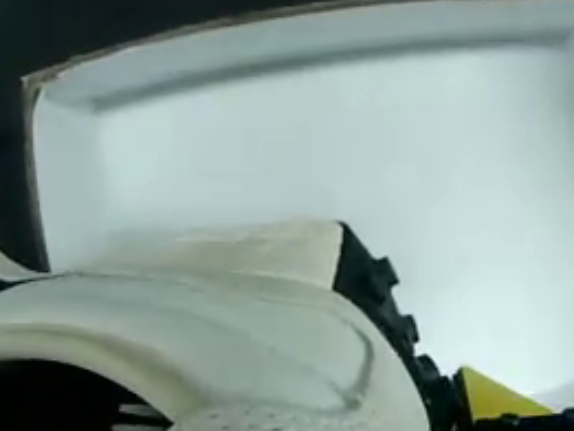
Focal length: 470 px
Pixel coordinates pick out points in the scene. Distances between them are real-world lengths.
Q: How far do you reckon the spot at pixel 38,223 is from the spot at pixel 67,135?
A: 6.7 cm
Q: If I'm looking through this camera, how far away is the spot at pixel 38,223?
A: 25.0 cm
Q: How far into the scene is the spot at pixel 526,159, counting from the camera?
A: 30.8 cm
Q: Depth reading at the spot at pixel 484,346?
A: 32.4 cm
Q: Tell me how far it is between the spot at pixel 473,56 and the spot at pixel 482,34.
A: 2.8 cm
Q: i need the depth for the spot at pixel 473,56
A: 30.4 cm
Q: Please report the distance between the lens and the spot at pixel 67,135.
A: 28.7 cm
